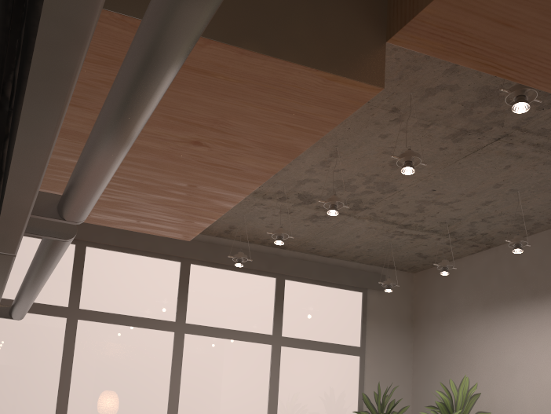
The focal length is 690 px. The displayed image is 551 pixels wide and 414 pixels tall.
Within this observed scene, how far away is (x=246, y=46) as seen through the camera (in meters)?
2.29

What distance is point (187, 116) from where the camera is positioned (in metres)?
2.74

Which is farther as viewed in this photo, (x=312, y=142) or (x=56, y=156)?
(x=56, y=156)

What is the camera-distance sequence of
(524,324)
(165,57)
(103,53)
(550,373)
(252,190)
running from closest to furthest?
1. (165,57)
2. (103,53)
3. (252,190)
4. (550,373)
5. (524,324)

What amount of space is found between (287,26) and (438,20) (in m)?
0.49

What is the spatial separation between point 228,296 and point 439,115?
3167mm

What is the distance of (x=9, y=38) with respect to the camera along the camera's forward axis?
1.17 meters

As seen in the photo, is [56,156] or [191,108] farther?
[56,156]

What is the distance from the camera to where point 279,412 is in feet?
21.8

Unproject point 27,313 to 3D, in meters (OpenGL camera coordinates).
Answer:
(-2.19, -0.93, -5.92)

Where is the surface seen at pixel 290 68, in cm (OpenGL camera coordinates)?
(4, 45, -238)

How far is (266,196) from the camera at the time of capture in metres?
5.75

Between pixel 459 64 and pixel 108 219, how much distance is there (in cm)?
219

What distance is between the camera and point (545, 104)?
4152mm

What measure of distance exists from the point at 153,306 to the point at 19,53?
5625 millimetres

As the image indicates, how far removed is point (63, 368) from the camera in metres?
5.90

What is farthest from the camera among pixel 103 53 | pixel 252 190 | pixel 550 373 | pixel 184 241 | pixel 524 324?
pixel 184 241

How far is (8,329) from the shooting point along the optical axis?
19.1ft

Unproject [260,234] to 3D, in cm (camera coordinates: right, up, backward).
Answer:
(-14, -27, -675)

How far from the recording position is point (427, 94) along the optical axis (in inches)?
162

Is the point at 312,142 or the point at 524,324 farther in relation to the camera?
the point at 524,324

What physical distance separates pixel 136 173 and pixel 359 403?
181 inches

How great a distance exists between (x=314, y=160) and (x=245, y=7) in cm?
275
